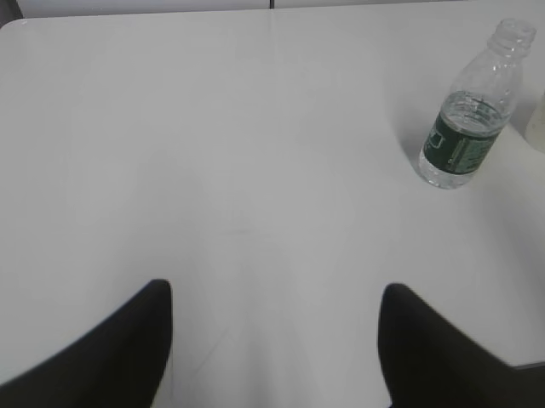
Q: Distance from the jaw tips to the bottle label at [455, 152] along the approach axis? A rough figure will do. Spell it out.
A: twenty-nine centimetres
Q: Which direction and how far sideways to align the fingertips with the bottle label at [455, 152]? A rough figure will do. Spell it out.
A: seventeen centimetres right
